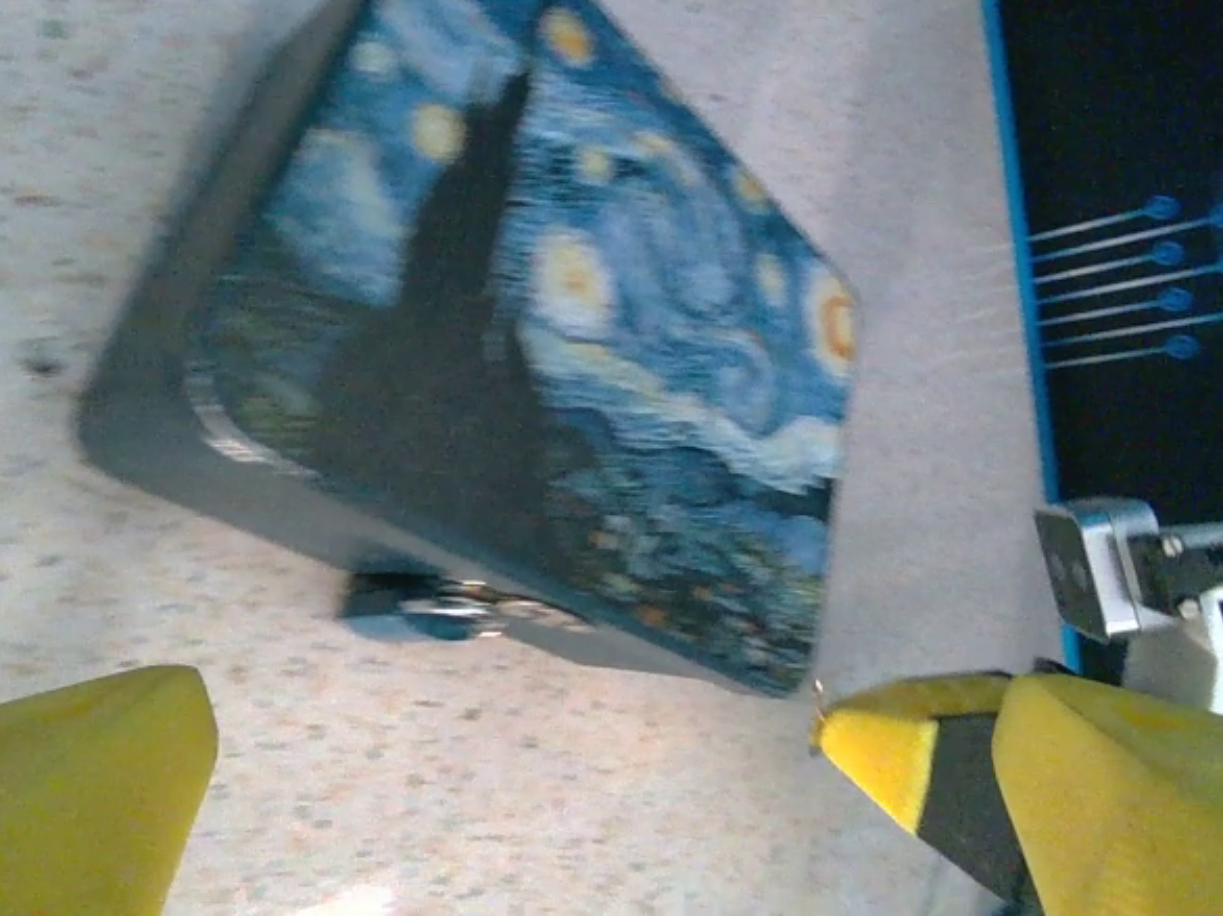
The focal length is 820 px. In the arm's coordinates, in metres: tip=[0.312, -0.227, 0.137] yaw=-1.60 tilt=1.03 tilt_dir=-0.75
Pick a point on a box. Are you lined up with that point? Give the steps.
Box: pixel (549, 311)
Going straight down, the gripper lands at: (185, 656)
Error right in the image ≈ 0.033 m
Error up in the image ≈ 0.069 m
Image right, in the arm's axes = (cos(yaw), sin(yaw)) = (cos(-1.60), sin(-1.60)) = (-0.029, -1.000)
Image up, in the arm's axes = (-sin(yaw), cos(yaw)) = (1.000, -0.029)
Move = error right × image right + error up × image up = 0.033 × (-0.029, -1.000) + 0.069 × (1.000, -0.029) = (0.068, -0.035) m
Target = tip + move = (0.312, -0.227) + (0.068, -0.035) = (0.380, -0.262) m
Distance to move = √(0.068² + (-0.035)²) = 0.076 m
Lined up (within 0.02 m)? 0.076 ≥ 0.02, so no
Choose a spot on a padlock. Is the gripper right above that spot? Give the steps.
Padlock: pixel (437, 612)
Going straight down, the gripper lands at: (185, 656)
Error right in the image ≈ 0.040 m
Error up in the image ≈ 0.009 m
Image right, in the arm's axes = (cos(yaw), sin(yaw)) = (cos(-1.60), sin(-1.60)) = (-0.029, -1.000)
Image up, in the arm's axes = (-sin(yaw), cos(yaw)) = (1.000, -0.029)
Move = error right × image right + error up × image up = 0.040 × (-0.029, -1.000) + 0.009 × (1.000, -0.029) = (0.008, -0.040) m
Target = tip + move = (0.312, -0.227) + (0.008, -0.040) = (0.320, -0.267) m
Distance to move = √(0.008² + (-0.040)²) = 0.041 m
Lined up (within 0.02 m)? 0.041 ≥ 0.02, so no
